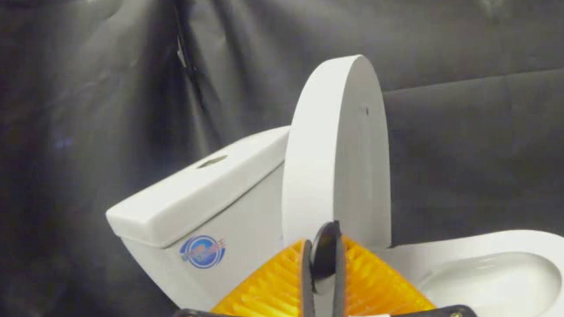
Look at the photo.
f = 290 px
| depth of the tank at (x=203, y=198) | 0.260 m |
| the spot at (x=228, y=266) depth from viewpoint | 0.269 m |
